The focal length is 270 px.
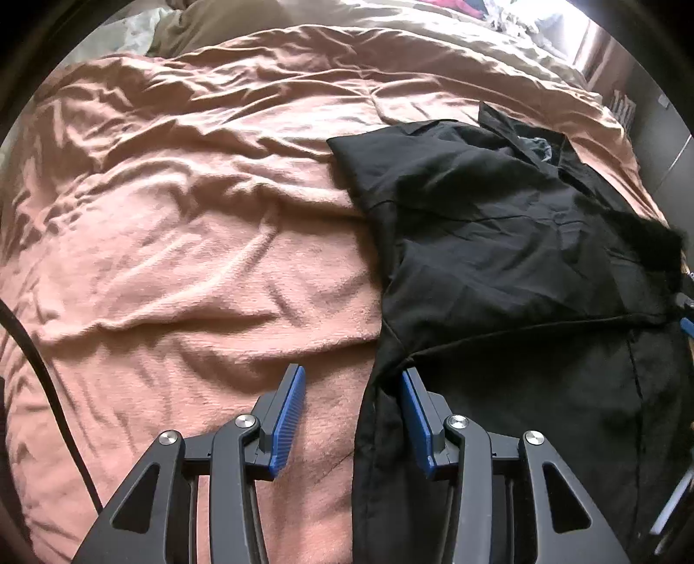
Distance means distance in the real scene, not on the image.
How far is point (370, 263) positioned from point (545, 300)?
106 millimetres

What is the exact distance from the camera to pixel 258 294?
0.143 meters

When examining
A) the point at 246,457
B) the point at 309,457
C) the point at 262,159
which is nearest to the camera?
the point at 246,457

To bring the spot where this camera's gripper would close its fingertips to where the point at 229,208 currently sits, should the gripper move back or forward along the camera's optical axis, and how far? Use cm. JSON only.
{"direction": "forward", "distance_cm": 4.2}

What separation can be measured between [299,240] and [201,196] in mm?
94

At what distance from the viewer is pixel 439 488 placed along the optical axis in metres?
0.096

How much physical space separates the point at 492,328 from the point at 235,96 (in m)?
0.397

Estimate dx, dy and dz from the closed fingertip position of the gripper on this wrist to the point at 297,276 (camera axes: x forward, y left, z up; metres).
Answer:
(0.021, 0.029, 0.049)

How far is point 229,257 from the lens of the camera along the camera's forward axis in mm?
155

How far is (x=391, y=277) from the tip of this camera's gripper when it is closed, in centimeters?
5.1

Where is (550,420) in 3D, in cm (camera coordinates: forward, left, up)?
(11.0, -11.6, -6.9)

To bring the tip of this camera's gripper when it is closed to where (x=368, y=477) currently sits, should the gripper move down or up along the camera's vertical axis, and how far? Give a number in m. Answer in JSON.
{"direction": "down", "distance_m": 0.042}

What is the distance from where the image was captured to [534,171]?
0.618 feet

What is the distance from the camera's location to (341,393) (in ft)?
0.399

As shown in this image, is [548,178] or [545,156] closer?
[548,178]

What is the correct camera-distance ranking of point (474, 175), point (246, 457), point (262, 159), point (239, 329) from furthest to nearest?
point (262, 159) > point (474, 175) > point (239, 329) > point (246, 457)

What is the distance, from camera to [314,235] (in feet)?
0.549

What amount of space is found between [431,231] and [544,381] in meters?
0.113

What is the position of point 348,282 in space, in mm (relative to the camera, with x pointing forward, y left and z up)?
(151, 0, 10)

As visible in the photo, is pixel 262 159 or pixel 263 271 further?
pixel 262 159

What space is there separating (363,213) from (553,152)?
32.1cm

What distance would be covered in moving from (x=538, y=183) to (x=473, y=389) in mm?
203

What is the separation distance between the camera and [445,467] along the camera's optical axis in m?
0.063

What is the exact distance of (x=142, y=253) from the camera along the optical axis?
15.5 centimetres

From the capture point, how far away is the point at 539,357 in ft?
0.413

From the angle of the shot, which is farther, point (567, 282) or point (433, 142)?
point (433, 142)

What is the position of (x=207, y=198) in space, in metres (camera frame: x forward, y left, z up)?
(0.175, 0.108, 0.079)
